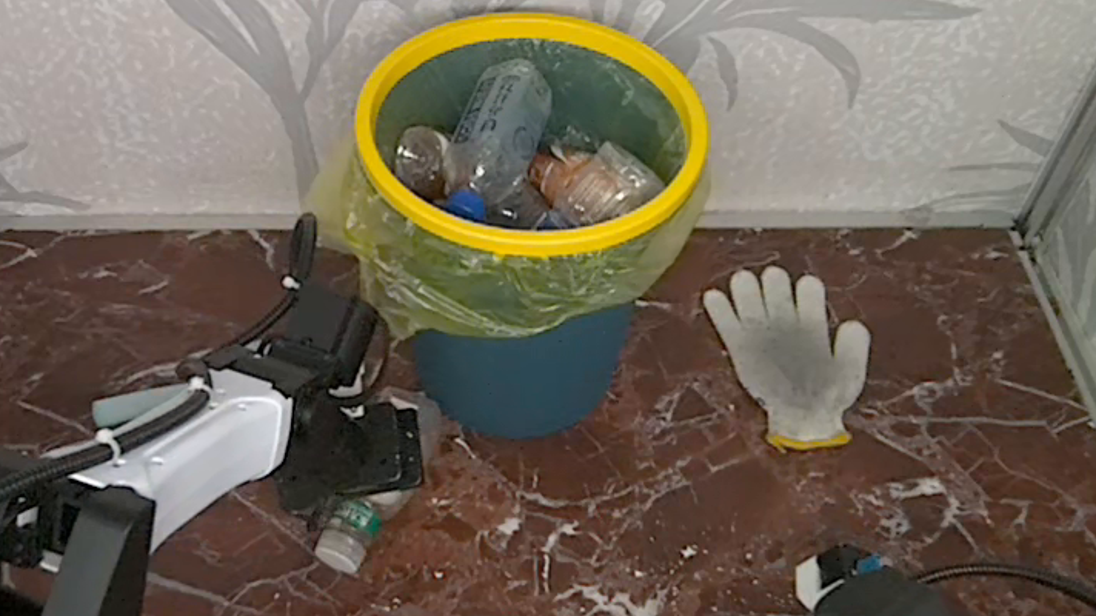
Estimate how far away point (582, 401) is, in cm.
108.0
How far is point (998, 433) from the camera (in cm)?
107.1
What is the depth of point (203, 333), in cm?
114.8
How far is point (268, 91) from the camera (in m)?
1.153
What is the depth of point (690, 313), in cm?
116.9
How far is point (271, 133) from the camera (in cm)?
119.8
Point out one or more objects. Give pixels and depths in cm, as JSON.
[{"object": "square clear bottle blue cap", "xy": [507, 110], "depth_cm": 93.7}, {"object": "brown coffee bottle", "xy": [591, 187], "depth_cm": 86.9}, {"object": "teal bin with yellow rim", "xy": [525, 387], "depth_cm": 110.5}, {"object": "yellow plastic bin liner", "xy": [419, 282], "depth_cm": 88.0}, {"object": "white knitted work glove", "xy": [807, 368], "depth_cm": 110.5}]
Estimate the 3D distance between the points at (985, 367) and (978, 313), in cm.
7.4
